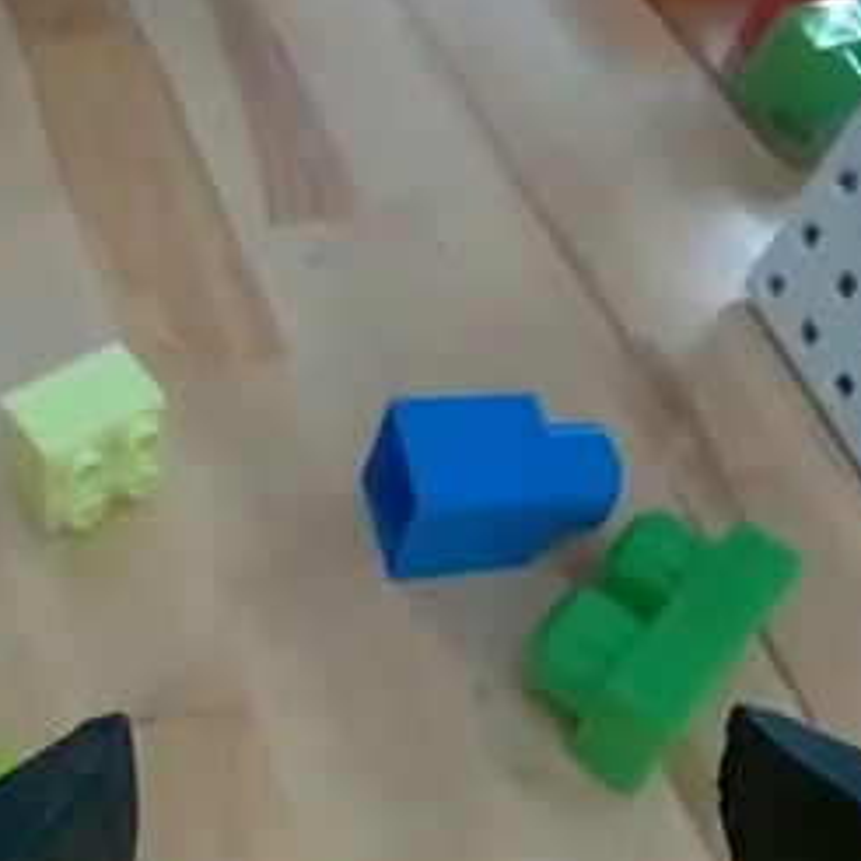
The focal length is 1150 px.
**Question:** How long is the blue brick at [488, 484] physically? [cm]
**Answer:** I make the blue brick at [488, 484] about 6.2 cm.

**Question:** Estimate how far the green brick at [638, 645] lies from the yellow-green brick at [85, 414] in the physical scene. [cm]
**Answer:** Looks like 13.1 cm.

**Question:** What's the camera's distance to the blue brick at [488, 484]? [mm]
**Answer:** About 263 mm.

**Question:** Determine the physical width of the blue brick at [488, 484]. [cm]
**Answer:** Maybe 4.3 cm.

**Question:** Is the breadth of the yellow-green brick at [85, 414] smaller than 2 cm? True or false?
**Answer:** False

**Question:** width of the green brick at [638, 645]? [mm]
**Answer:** About 60 mm.

